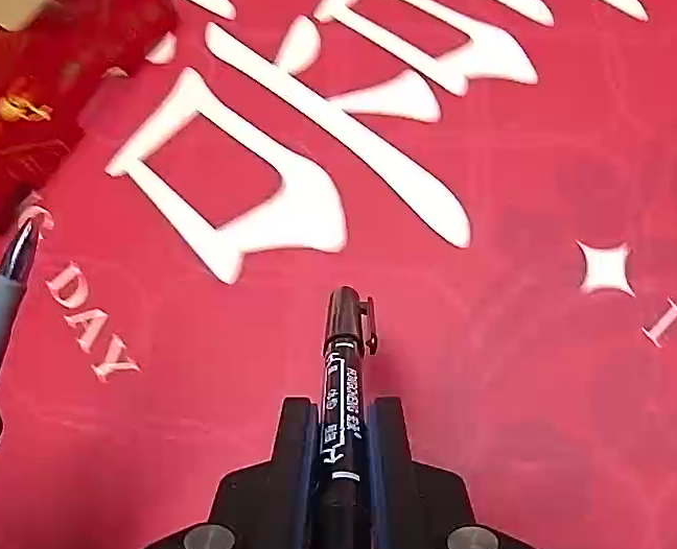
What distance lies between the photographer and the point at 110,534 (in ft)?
0.760

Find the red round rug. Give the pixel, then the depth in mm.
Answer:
(651, 165), 255 mm

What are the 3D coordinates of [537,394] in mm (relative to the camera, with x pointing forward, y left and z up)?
(227, -73, -44)

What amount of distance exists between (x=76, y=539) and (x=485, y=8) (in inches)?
12.39

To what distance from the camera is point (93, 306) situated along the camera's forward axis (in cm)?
27.5

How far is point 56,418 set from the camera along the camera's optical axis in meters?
0.256

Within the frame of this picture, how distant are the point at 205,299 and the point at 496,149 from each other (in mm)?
141

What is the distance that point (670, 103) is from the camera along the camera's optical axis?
10.48 inches

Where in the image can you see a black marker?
(343, 374)

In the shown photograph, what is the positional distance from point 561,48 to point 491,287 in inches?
5.22

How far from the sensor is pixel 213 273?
0.271m

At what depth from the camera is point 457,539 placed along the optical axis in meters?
0.080

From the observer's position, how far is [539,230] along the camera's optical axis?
0.831 ft

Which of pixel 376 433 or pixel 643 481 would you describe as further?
pixel 643 481

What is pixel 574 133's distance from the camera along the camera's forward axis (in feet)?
0.880

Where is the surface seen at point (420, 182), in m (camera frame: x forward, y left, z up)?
(0.271, -0.035, 0.039)

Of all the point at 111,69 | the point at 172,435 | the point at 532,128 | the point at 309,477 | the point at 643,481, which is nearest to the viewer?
the point at 309,477

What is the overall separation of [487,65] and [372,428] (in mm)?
229

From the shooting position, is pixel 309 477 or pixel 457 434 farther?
pixel 457 434
